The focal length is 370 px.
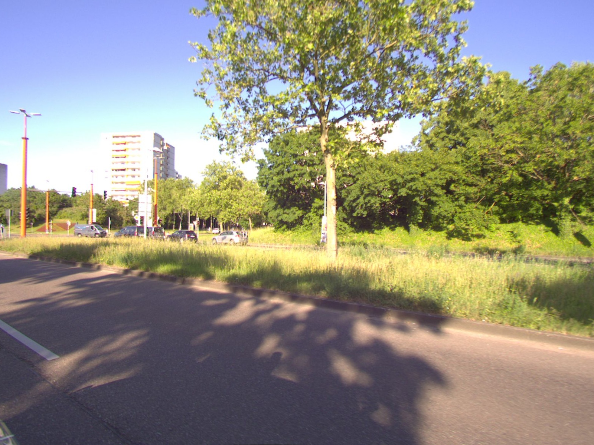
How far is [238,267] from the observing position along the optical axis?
367 inches

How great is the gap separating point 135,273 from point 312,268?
503cm

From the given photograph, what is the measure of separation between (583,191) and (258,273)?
31.0 metres

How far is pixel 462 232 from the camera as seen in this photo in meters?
33.3

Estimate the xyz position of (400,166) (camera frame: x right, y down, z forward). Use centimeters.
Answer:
(866, -462, 3198)

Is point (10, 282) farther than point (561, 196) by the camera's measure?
No

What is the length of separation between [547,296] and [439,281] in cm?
164

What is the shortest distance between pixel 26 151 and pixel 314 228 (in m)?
30.7

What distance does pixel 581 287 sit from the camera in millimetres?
7087

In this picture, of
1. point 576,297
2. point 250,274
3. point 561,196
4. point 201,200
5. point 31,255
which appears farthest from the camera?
point 201,200

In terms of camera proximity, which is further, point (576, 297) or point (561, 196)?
point (561, 196)

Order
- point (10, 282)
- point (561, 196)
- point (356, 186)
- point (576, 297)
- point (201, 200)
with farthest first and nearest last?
point (201, 200)
point (356, 186)
point (561, 196)
point (10, 282)
point (576, 297)

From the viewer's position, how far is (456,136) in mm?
40967

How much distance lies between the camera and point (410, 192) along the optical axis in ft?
103

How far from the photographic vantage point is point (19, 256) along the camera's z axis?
1678cm

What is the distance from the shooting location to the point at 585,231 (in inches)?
1121

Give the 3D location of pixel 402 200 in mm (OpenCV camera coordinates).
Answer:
(9531, -1967, 34564)

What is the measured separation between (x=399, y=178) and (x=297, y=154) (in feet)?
40.1

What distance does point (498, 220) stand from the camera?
94.7ft

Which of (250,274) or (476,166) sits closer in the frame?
(250,274)

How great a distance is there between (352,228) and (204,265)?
30807mm

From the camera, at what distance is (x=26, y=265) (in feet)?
43.2

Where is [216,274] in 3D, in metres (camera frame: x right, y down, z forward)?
(-1.95, 1.23, 8.81)
